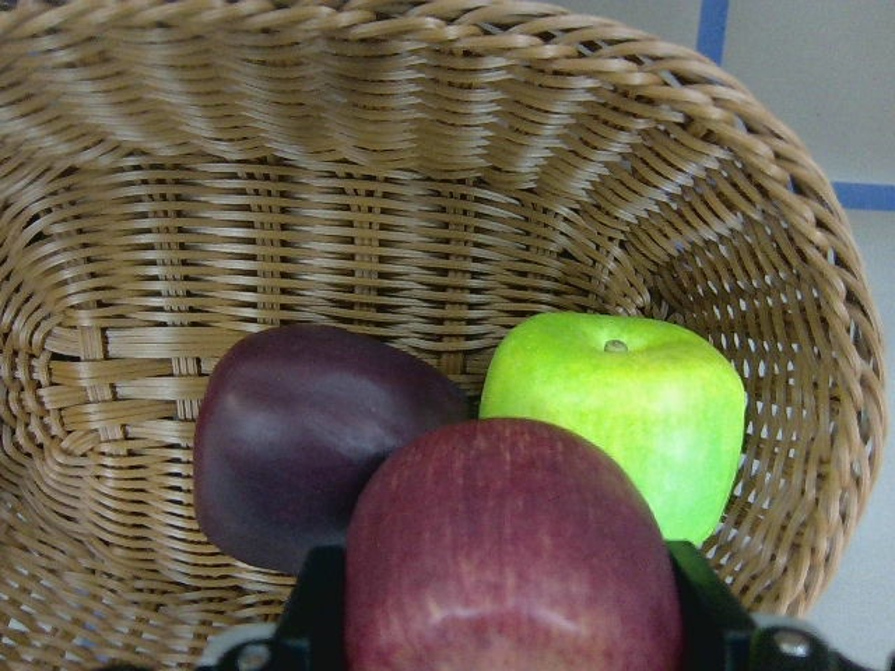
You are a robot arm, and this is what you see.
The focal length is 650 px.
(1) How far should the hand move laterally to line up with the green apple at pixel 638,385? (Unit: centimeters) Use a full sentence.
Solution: I need to move sideways to line up with the green apple at pixel 638,385, and the move is 4.0 centimeters right.
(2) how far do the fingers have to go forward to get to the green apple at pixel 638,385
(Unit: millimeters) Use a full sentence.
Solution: The forward distance from the fingertips along the approach axis to the green apple at pixel 638,385 is 24 millimeters.
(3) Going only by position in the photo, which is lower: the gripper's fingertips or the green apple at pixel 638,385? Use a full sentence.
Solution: In the photo, the gripper's fingertips appear lower than the green apple at pixel 638,385.
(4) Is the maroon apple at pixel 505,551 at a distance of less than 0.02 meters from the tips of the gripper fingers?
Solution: no
